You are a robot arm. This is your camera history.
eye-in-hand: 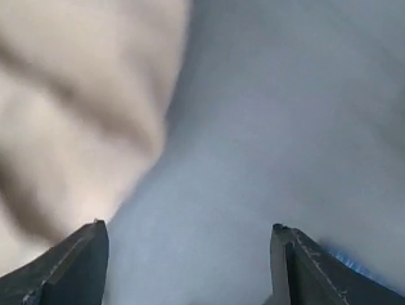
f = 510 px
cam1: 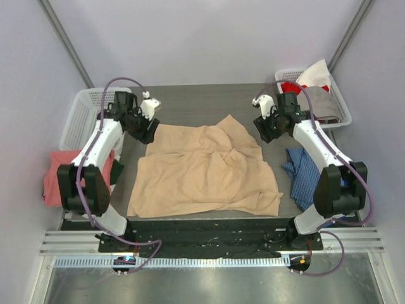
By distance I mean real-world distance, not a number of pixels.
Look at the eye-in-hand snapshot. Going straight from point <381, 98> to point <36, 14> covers 184 mm.
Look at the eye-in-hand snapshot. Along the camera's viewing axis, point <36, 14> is 242 mm out.
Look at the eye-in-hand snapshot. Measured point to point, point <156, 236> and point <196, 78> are 88 mm apart.
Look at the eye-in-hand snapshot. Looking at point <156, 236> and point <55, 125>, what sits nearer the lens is point <55, 125>.
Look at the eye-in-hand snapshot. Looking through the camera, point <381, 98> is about 278 mm away.
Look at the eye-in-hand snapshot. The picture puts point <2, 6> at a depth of 240 mm.
